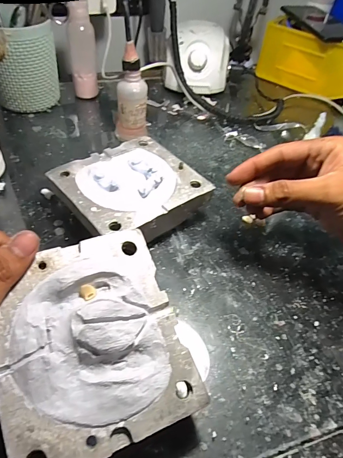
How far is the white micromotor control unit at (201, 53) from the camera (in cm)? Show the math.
Edges: (197, 20), (198, 94)
Real size ≈ 12.4 cm
Apparent size = √((198 - 197)² + (94 - 20)²) = 74 px
Focal length ≈ 320 px
Depth = focal length · real size / apparent size = 320 · 12.4 / 74 = 53.6 cm
